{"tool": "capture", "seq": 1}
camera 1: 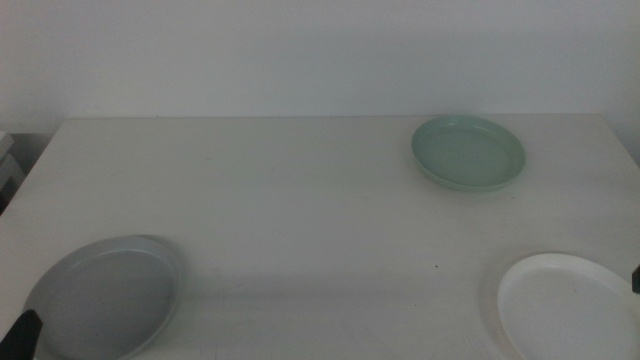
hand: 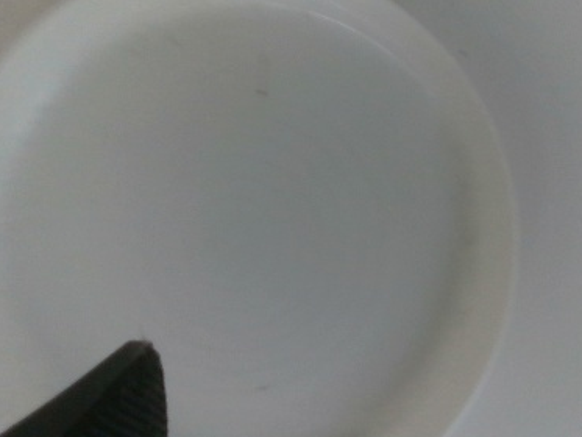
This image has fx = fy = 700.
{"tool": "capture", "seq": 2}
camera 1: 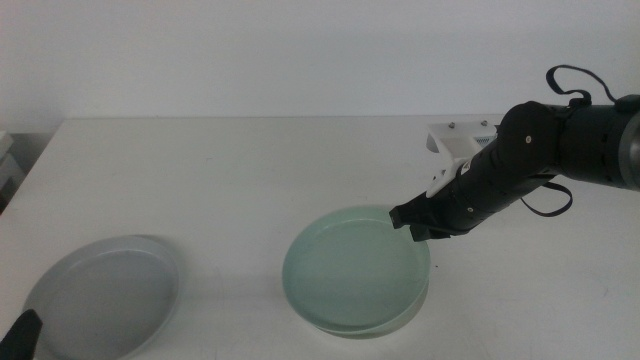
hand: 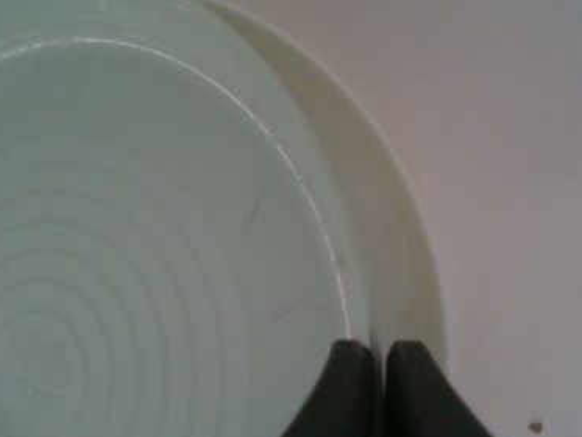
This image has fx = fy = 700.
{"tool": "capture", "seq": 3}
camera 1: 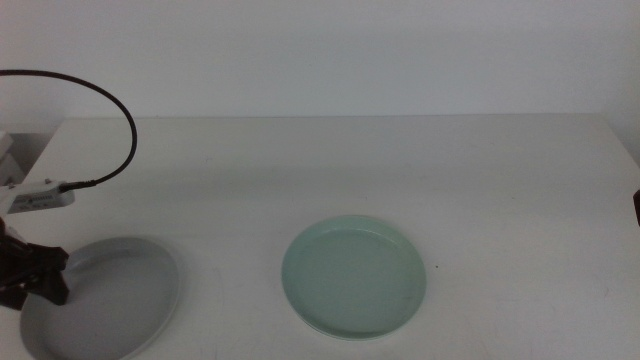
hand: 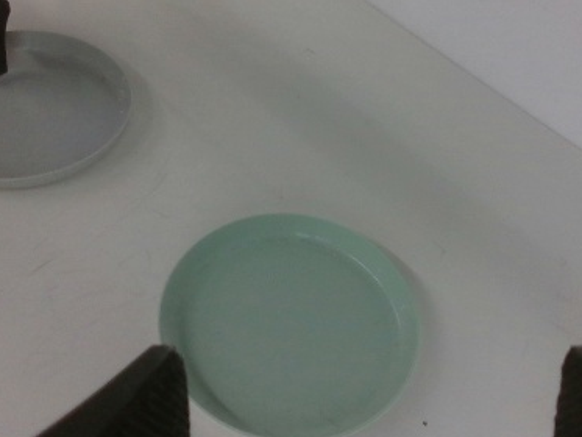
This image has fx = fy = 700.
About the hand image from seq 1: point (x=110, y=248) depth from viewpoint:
25.5 centimeters
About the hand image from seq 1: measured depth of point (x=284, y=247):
24.8 centimeters
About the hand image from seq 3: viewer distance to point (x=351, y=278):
55.4 centimeters
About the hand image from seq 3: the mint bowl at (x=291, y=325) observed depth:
52.7 centimeters
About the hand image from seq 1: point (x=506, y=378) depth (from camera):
24.2 centimeters
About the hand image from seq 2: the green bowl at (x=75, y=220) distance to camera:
20.0 centimeters
